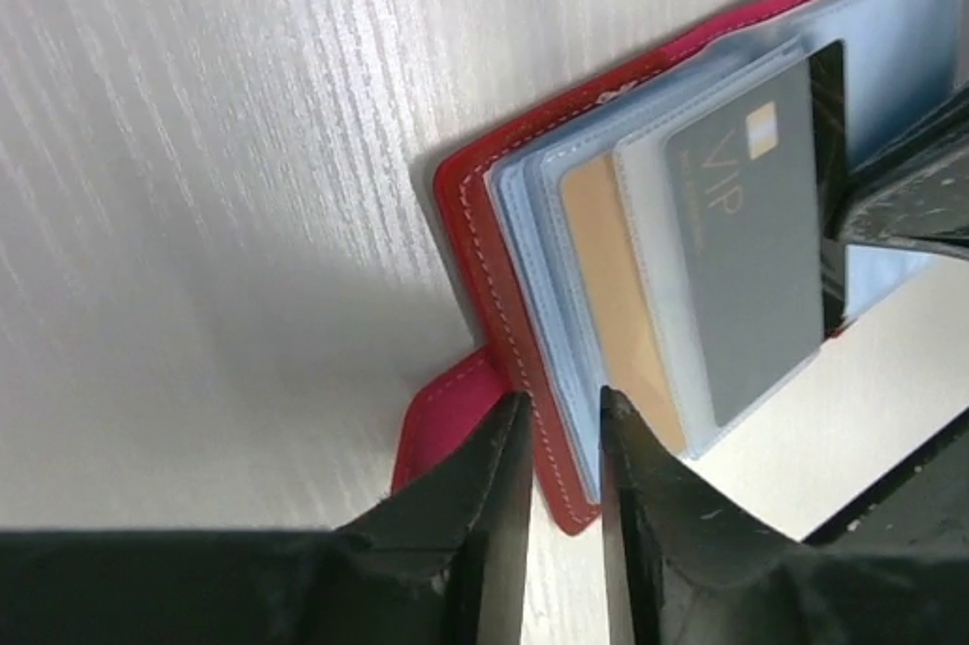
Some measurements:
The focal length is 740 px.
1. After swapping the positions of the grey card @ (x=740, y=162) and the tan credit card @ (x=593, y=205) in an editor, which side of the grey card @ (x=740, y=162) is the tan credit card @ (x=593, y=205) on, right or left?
right
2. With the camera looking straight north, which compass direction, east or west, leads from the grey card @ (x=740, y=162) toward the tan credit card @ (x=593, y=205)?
west
